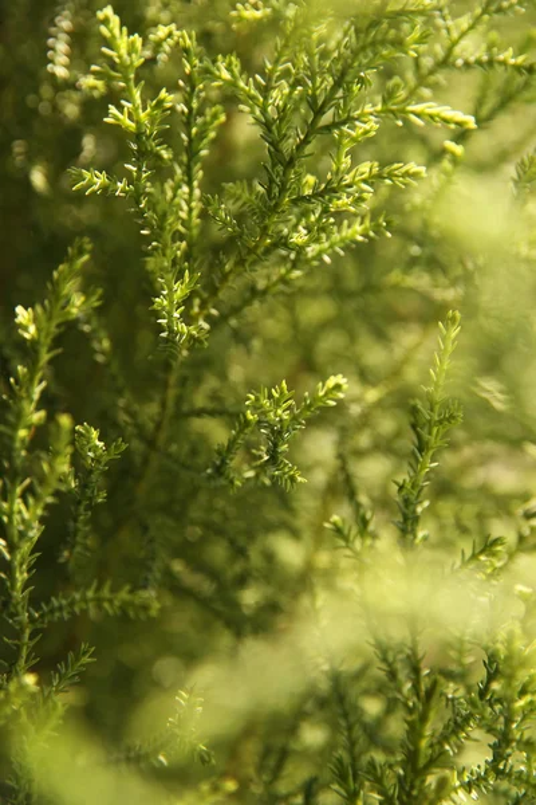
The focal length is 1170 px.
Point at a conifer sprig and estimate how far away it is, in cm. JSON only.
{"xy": [429, 435], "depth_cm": 34.5}
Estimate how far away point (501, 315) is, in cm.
45.0
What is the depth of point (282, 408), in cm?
33.9
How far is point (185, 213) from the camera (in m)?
0.366
